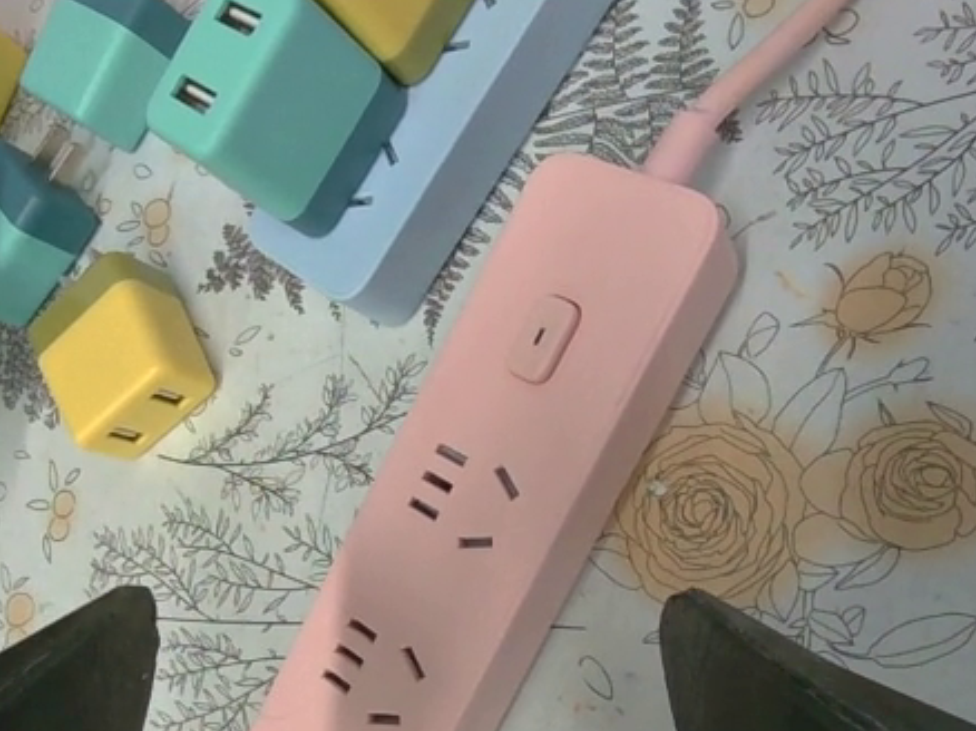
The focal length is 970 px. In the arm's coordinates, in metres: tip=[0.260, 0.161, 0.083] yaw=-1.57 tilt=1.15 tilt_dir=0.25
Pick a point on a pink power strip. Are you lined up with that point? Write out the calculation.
Pink power strip: pixel (506, 551)
Where the gripper would land, going straight down: (541, 632)
Gap right in the image ≈ -0.003 m
Gap up in the image ≈ 0.016 m
Image right, in the arm's axes = (cos(yaw), sin(yaw)) = (cos(-1.57), sin(-1.57)) = (0.001, -1.000)
Image up, in the arm's axes = (-sin(yaw), cos(yaw)) = (1.000, 0.001)
Move = gap right × image right + gap up × image up = -0.003 × (0.001, -1.000) + 0.016 × (1.000, 0.001) = (0.016, 0.003) m
New position = tip + move = (0.260, 0.161) + (0.016, 0.003) = (0.276, 0.164) m
Length of the move = √(0.016² + 0.003²) = 0.016 m
Lined up (within 0.02 m)? 0.016 < 0.02, so yes
